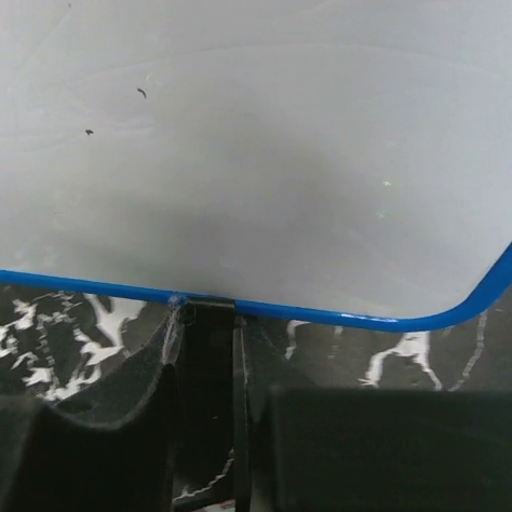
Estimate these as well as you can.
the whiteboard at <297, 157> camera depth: 3.2 inches
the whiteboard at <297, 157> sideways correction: right: 0.7 inches
